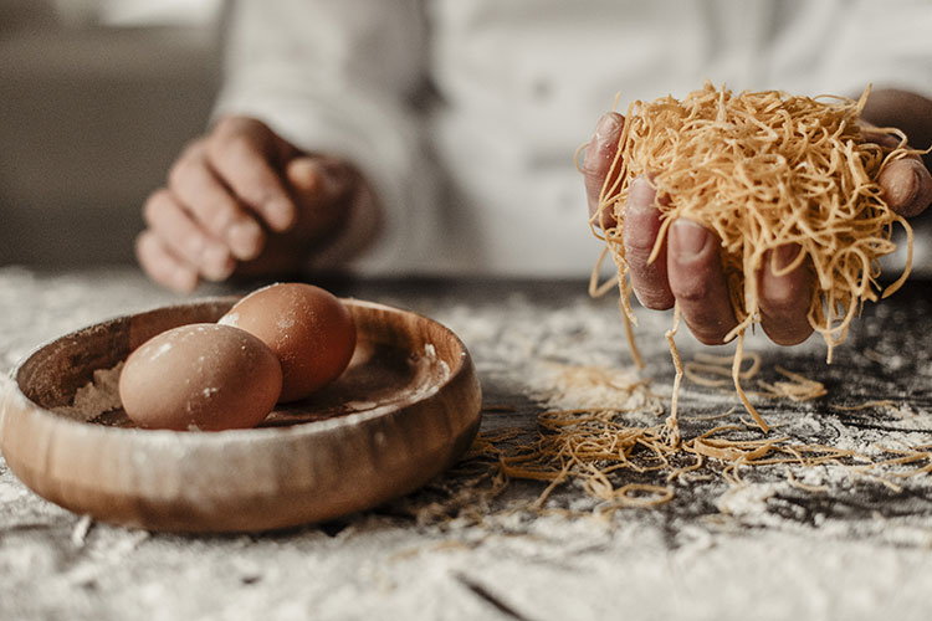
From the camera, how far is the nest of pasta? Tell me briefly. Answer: About 47.3cm.
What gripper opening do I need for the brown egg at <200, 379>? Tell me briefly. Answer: About 3.8cm, judging by the image.
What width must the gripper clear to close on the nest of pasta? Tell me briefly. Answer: About 11.6cm.
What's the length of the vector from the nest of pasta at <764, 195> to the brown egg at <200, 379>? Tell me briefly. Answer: 21.0cm
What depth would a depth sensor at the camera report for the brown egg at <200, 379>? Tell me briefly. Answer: Depth: 46.2cm.
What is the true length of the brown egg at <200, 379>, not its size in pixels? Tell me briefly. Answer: 5.7cm or so.
